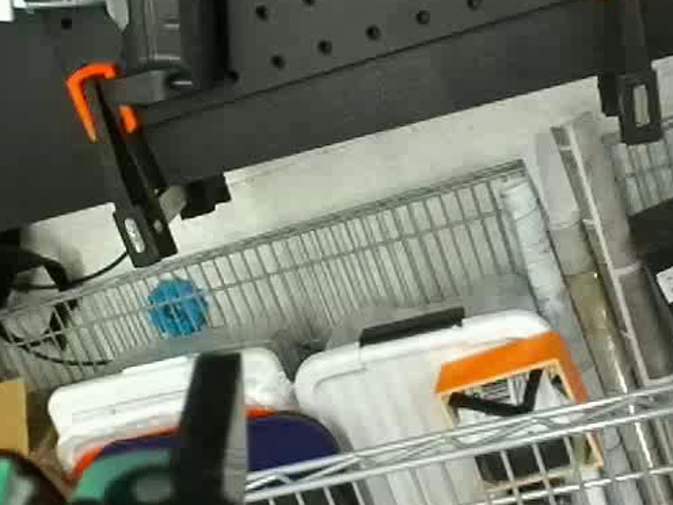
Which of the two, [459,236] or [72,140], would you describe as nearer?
[72,140]

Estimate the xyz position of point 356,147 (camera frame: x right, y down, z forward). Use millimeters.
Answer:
(26, -138, 1309)

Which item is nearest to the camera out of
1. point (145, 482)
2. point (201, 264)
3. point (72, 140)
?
point (145, 482)

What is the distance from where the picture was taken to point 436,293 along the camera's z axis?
1.25 metres

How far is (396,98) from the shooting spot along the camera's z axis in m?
0.51

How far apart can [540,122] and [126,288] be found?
1.995ft

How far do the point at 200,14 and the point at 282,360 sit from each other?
761 millimetres

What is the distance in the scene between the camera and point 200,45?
1.578 feet

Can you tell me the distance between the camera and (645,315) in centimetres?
112.9

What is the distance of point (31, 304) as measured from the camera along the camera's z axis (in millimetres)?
1395

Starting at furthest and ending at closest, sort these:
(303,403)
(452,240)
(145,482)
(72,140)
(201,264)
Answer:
(201,264)
(452,240)
(303,403)
(72,140)
(145,482)

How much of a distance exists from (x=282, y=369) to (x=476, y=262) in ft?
0.89

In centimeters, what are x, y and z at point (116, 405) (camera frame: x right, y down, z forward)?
(-25.6, 17.7, 115.0)

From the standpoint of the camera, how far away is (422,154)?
50.86 inches

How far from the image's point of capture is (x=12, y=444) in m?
1.15

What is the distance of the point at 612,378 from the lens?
116.0 centimetres

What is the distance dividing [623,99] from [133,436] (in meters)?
0.83

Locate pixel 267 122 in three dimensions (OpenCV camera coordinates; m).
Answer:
(-0.036, -0.069, 0.530)

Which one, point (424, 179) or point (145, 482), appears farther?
point (424, 179)

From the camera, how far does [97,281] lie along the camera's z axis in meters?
1.43

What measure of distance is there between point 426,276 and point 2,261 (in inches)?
21.49

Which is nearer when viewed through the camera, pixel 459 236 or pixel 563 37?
pixel 563 37

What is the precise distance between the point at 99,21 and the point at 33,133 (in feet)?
0.27
